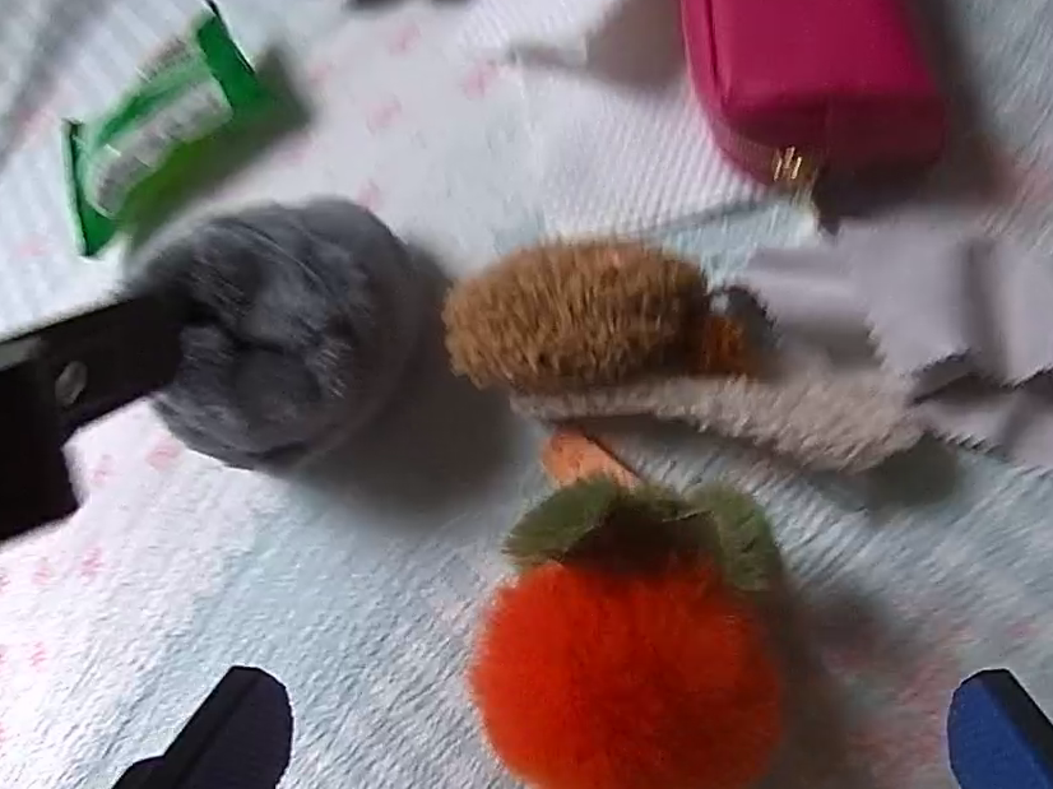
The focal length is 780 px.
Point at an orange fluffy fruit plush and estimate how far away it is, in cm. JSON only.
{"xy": [622, 669], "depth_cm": 16.0}
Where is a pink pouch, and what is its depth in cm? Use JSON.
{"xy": [806, 65], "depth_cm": 18.1}
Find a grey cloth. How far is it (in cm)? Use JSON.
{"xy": [310, 307], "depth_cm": 19.5}
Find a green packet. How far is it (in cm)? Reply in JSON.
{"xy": [198, 106], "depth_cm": 25.1}
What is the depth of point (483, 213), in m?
0.244
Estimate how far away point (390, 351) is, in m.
0.215
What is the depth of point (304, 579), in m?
0.239
